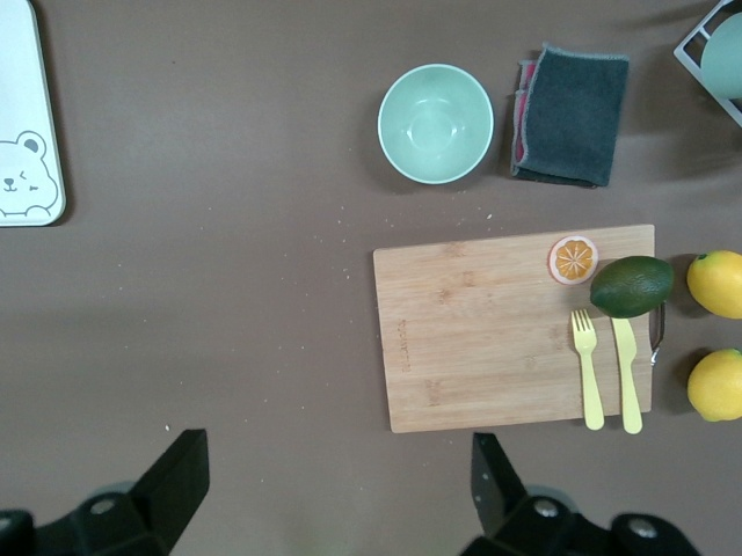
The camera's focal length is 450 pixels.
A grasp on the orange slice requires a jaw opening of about 5.6cm.
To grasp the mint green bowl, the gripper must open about 12.0cm.
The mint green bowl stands 4.9cm high.
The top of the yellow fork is 2.6cm above the work surface.
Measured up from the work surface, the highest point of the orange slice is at 2.1cm.
